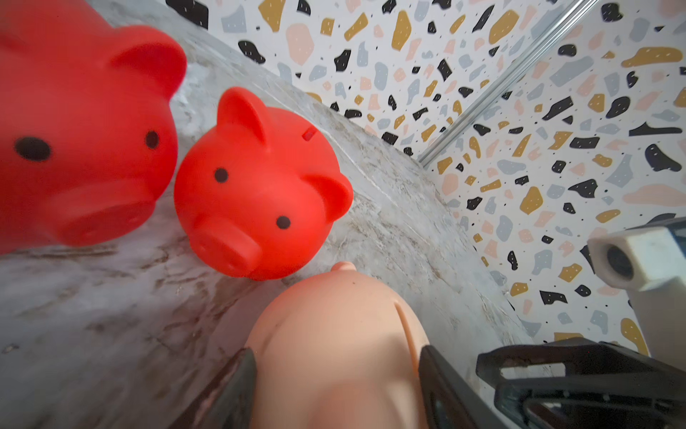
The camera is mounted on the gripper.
hand lateral shift for the red piggy bank at (263, 191):
3.8 centimetres left
range to the peach-pink piggy bank at (337, 340) from gripper tips:
1.3 centimetres
end effector advance needed to reach the red piggy bank at (263, 191):
5.3 centimetres
Fingers up or down in cam image for the red piggy bank at (263, 191):
up
